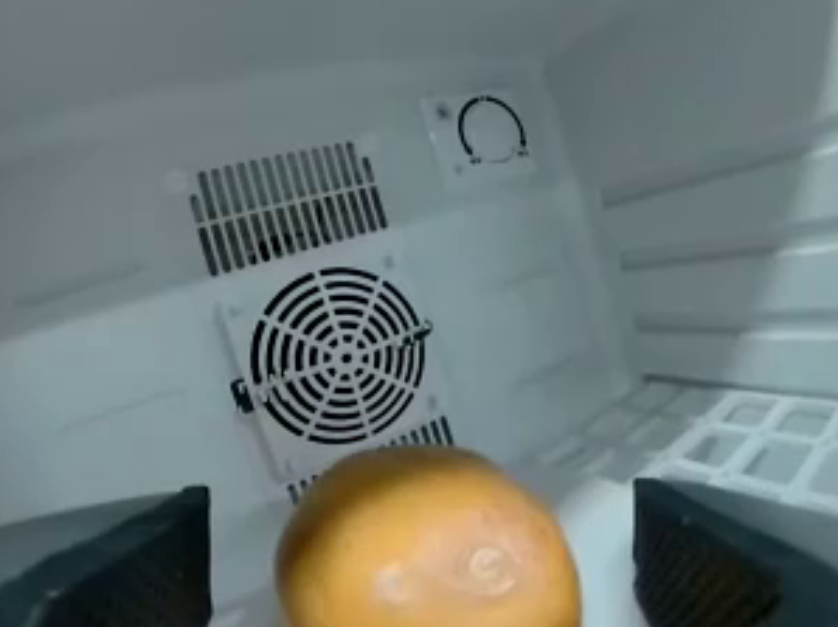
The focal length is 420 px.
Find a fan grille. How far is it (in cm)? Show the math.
Pixel: (336, 355)
Edges: (324, 444), (351, 269)
Size in the image = √((351 - 324)² + (444 - 269)²) = 177 px
Real size ≈ 8.3 cm
Distance from the camera = focal length × real size / size in the image = 420 × 8.3 / 177 = 19.7 cm
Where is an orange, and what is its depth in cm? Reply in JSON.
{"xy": [426, 580], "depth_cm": 7.6}
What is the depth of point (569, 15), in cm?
19.8
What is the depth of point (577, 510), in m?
0.149
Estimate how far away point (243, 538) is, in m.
0.169
